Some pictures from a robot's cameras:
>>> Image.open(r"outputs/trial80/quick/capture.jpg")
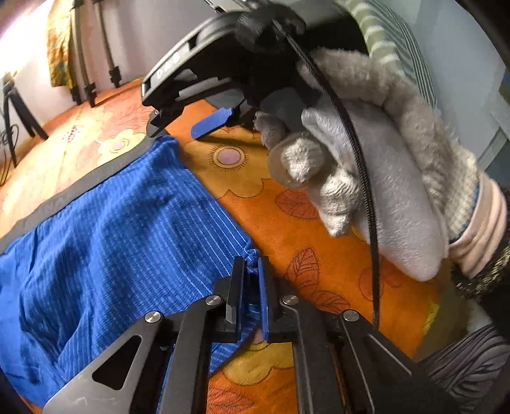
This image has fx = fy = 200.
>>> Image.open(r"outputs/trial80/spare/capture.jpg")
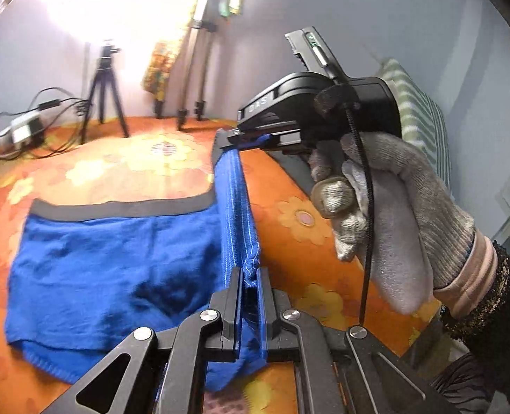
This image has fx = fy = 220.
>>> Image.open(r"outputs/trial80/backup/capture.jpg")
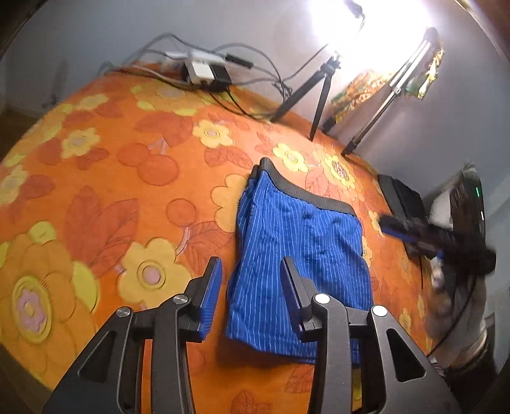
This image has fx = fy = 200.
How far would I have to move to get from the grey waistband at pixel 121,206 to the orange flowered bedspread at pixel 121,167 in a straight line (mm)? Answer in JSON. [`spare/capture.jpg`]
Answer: {"estimate_mm": 99}
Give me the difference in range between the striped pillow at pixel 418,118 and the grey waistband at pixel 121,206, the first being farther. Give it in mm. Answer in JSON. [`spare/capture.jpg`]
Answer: {"estimate_mm": 267}
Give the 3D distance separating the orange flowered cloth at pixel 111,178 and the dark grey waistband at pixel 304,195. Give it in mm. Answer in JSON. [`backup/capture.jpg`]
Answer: {"estimate_mm": 256}
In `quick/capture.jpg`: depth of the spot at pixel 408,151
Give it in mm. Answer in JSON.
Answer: {"estimate_mm": 67}
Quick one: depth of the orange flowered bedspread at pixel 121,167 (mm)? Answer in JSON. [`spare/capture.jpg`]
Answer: {"estimate_mm": 307}
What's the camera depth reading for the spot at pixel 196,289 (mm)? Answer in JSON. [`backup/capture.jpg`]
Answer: {"estimate_mm": 88}
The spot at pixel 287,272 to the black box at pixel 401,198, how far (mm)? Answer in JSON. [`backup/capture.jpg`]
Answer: {"estimate_mm": 595}
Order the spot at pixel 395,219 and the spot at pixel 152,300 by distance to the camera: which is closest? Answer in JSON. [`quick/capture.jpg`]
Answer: {"estimate": "spot at pixel 395,219"}
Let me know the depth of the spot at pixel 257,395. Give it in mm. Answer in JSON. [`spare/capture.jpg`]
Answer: {"estimate_mm": 140}
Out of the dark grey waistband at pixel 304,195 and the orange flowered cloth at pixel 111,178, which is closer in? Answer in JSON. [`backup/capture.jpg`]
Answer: {"estimate": "orange flowered cloth"}
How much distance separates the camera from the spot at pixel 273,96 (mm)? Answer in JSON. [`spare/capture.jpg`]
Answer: {"estimate_mm": 133}
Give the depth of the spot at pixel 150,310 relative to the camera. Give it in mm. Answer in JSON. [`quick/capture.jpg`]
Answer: {"estimate_mm": 105}
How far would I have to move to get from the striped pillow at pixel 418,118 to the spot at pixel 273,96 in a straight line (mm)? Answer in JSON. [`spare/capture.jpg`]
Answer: {"estimate_mm": 689}
